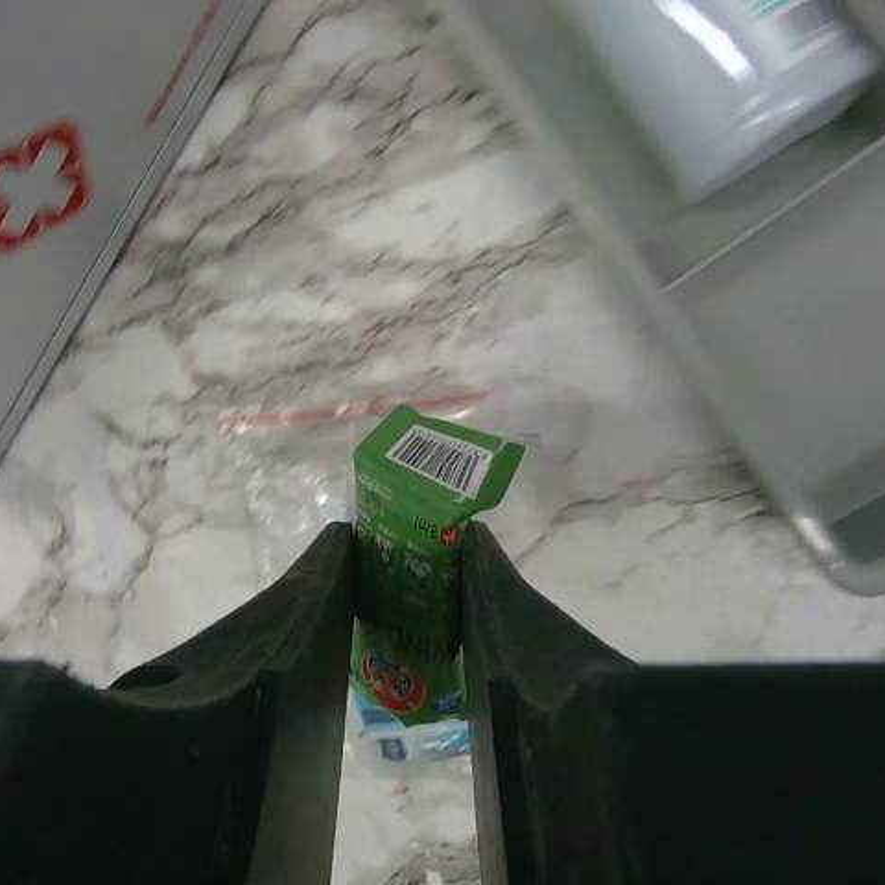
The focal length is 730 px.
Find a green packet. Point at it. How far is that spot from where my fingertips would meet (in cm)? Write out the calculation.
Where the fingertips would meet: pixel (410, 542), depth ~ 14.9 cm
Green packet: pixel (428, 474), depth ~ 12.8 cm
Ahead = object depth - fingertip depth = 12.8 - 14.9 = -2.1 cm
Right of the fingertips ~ 0.4 cm
Down from the fingertips ~ -1.5 cm
Total distance = sqrt(ahead**2 + right**2 + down**2) = sqrt((-2.1)**2 + 0.4**2 + (-1.5)**2) = 2.6 cm
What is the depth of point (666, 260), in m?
0.20
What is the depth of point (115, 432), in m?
0.25
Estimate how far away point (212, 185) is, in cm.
22.8
